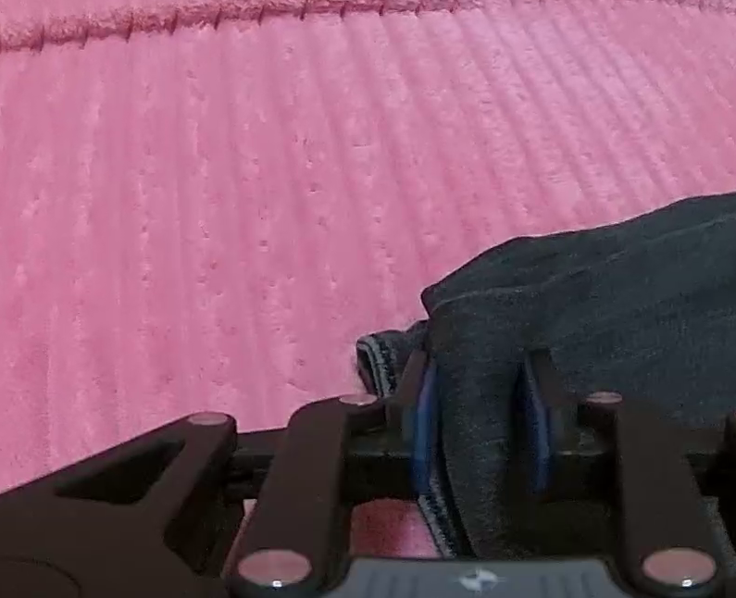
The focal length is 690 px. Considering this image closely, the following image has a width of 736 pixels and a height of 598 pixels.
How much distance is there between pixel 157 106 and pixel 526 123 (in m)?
0.142

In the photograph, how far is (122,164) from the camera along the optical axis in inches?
8.38

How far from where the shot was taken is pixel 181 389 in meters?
0.174

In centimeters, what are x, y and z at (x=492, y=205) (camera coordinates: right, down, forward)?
(4.2, -3.2, 23.2)

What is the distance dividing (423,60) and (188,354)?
16.2 cm

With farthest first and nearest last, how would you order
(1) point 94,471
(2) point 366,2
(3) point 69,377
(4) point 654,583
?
1. (2) point 366,2
2. (3) point 69,377
3. (1) point 94,471
4. (4) point 654,583

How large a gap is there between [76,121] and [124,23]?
5.8 cm

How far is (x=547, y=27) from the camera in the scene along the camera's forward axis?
312 mm

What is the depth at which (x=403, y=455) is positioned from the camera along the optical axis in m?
0.104

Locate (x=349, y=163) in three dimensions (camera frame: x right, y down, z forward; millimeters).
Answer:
(-7, -46, 232)

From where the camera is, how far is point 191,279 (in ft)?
0.636

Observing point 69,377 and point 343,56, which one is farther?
point 343,56

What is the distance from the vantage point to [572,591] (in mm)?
63

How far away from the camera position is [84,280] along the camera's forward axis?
0.186 meters

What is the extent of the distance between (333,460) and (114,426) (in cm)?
9.2

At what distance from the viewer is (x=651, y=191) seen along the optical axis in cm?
25.1

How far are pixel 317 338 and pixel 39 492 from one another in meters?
0.114

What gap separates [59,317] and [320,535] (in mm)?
131

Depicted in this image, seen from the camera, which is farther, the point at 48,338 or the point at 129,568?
the point at 48,338

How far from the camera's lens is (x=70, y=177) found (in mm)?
206

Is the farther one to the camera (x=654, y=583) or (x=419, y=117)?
(x=419, y=117)

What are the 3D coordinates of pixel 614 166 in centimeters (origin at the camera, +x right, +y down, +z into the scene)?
(9.7, -5.2, 25.8)

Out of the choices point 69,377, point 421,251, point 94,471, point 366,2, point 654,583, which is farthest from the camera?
point 366,2
